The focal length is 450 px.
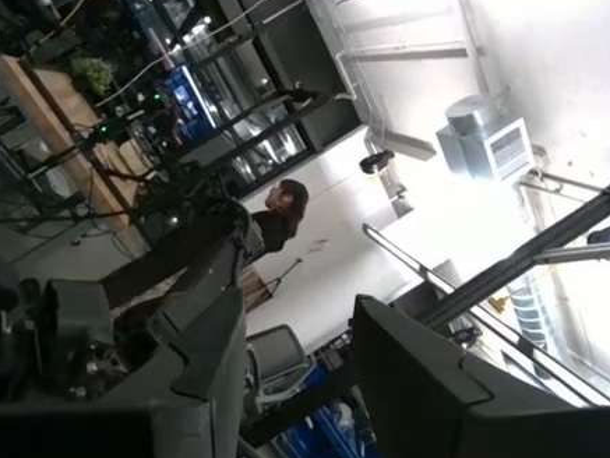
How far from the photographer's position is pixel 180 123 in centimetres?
348.2

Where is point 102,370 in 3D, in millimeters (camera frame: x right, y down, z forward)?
(-117, 82, 250)

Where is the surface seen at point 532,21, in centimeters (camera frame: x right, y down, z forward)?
(134.8, -123.5, 282.2)

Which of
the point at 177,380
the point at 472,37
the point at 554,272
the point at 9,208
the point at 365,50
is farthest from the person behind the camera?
the point at 365,50

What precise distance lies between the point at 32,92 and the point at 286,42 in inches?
166.30

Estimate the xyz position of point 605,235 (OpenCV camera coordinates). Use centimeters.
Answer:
(182.4, 4.0, 289.9)

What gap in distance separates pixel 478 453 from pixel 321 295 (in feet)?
18.20

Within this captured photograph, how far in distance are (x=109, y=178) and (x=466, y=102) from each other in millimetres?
2569

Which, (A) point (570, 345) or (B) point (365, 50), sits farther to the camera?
(B) point (365, 50)

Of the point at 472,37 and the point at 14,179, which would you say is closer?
the point at 14,179

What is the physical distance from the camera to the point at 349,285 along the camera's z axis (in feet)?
18.28

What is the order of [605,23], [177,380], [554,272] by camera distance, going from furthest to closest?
1. [554,272]
2. [605,23]
3. [177,380]

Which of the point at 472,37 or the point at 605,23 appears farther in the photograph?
the point at 472,37

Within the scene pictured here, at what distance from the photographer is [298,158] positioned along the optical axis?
5751 millimetres

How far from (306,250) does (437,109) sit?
221.5cm

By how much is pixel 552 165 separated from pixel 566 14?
3.616 feet

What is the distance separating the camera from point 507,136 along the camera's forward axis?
323.0cm

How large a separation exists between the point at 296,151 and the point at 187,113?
2499 millimetres

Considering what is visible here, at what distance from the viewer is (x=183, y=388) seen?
0.201 feet

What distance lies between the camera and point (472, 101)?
3.37 meters

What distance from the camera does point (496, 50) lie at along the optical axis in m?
3.22

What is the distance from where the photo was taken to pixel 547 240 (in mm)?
841

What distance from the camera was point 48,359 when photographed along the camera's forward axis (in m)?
0.24
